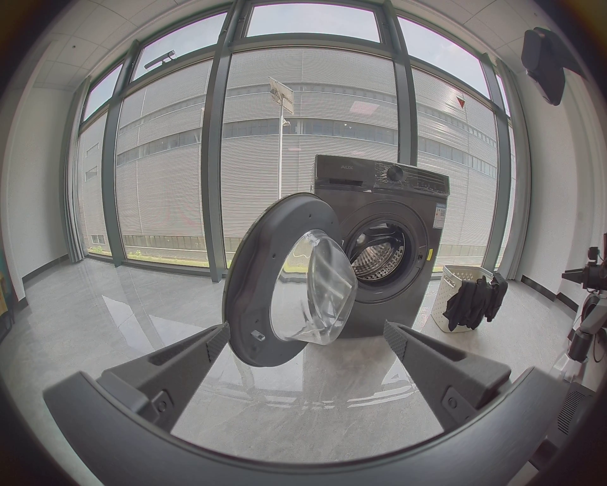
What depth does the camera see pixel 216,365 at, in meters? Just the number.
0.57

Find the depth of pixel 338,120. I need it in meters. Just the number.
1.04

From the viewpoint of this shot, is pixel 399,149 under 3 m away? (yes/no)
Yes.

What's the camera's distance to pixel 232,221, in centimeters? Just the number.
127

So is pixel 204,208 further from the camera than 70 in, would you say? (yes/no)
No.

